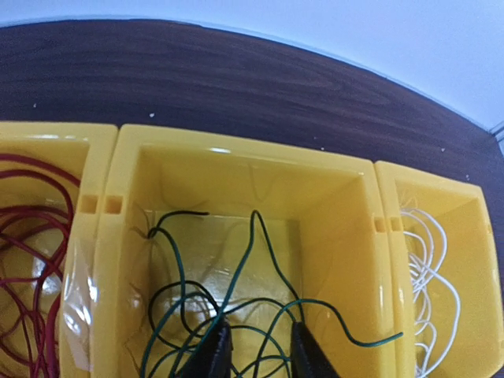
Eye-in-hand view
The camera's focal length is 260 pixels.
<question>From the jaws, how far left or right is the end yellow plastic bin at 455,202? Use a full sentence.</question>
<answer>The left/right displacement of the end yellow plastic bin at 455,202 relative to the tool tip is 145 millimeters to the right.</answer>
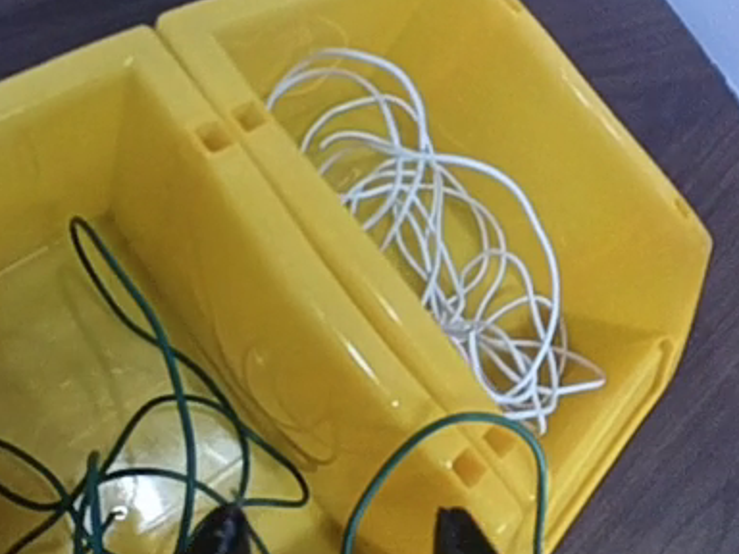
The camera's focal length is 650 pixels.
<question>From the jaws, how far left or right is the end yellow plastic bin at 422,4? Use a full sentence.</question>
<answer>The left/right displacement of the end yellow plastic bin at 422,4 relative to the tool tip is 28 millimeters to the right.</answer>
